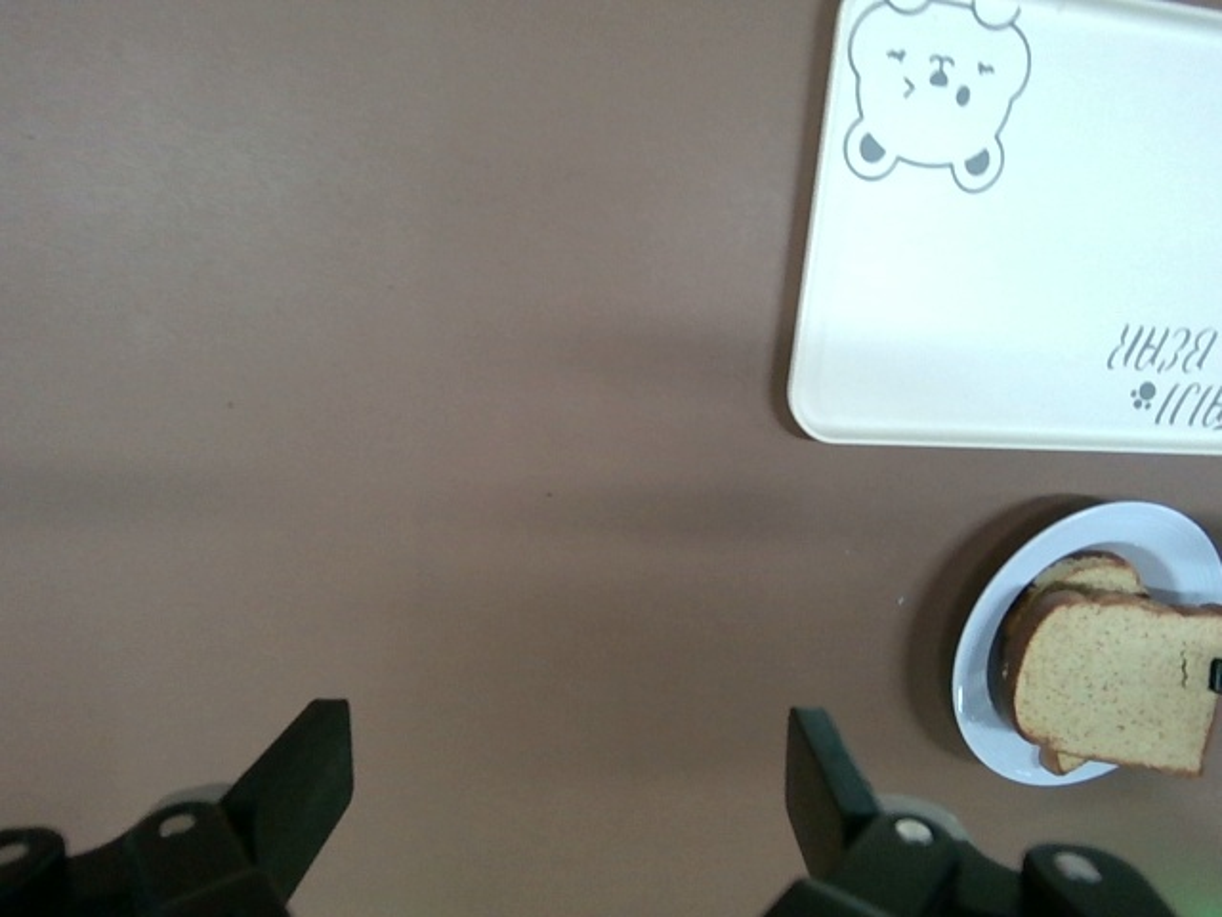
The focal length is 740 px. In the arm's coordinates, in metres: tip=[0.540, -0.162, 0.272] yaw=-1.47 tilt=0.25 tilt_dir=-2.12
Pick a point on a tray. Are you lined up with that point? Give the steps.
Tray: at (1012, 277)
Going straight down, the gripper lands at: (502, 465)
Gap right in the image: about 0.320 m
Gap up in the image: about 0.101 m
Image right, in the arm's axes = (cos(yaw), sin(yaw)) = (cos(-1.47), sin(-1.47)) = (0.101, -0.995)
Image up, in the arm's axes = (-sin(yaw), cos(yaw)) = (0.995, 0.101)
Move = gap right * image right + gap up * image up = 0.320 * (0.101, -0.995) + 0.101 * (0.995, 0.101) = (0.133, -0.308) m
New position = tip + move = (0.540, -0.162) + (0.133, -0.308) = (0.673, -0.470) m
Distance to move = sqrt(0.133^2 + (-0.308)^2) = 0.335 m
Lined up (within 0.02 m)? 0.335 >= 0.02, so no
